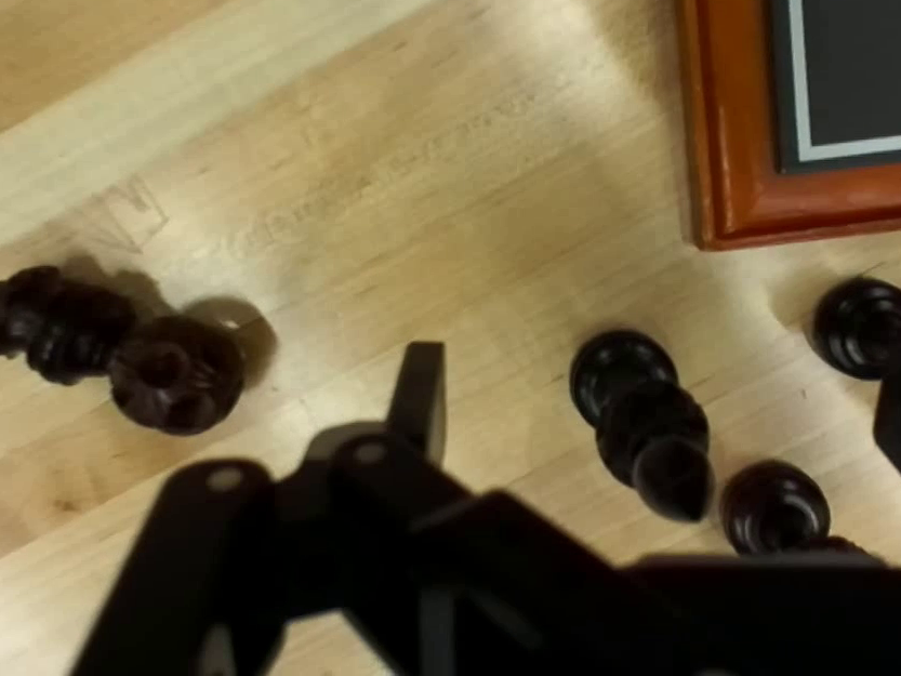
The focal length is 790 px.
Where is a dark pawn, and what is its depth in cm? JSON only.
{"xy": [634, 403], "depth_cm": 18.2}
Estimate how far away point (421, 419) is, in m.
0.125
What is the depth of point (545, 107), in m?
0.222
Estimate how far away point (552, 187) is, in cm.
22.6
